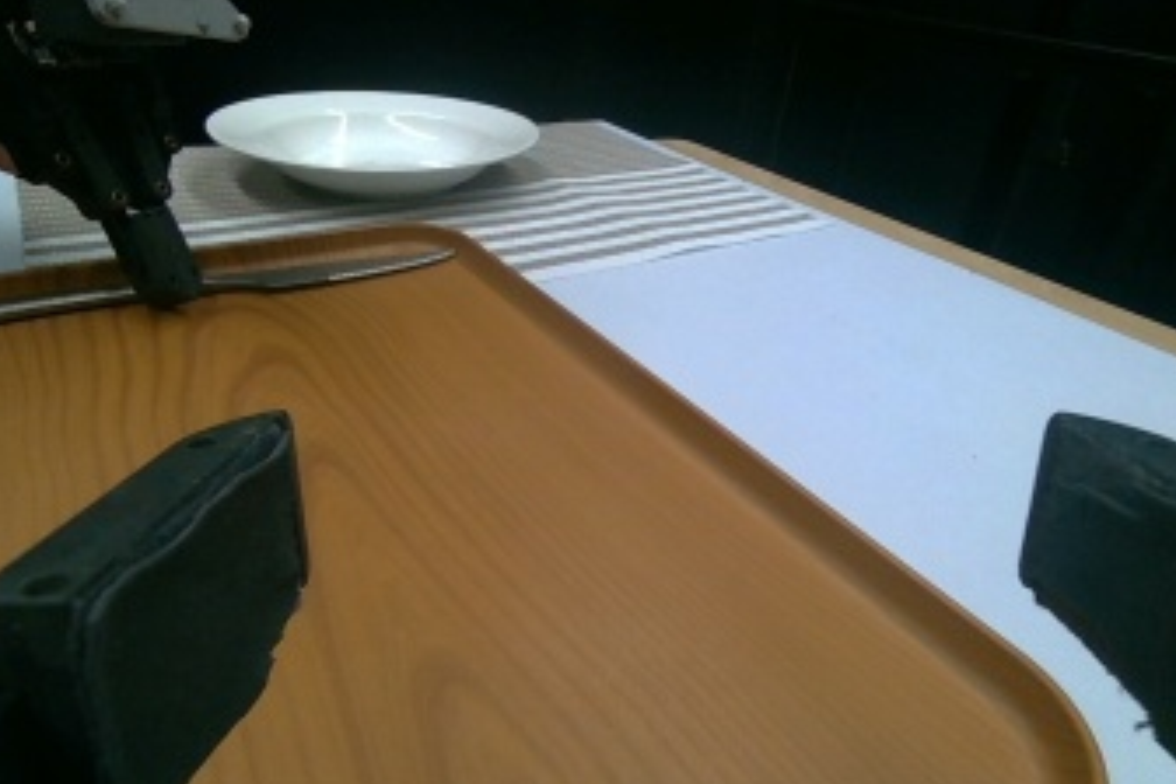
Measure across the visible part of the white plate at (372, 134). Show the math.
Actual size ~ 19.3 cm
Edges: (218, 143), (533, 143)
Size in the image = 533 - 218 = 315 px
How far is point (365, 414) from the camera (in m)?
0.276
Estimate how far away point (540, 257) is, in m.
0.428
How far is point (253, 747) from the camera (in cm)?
16.4
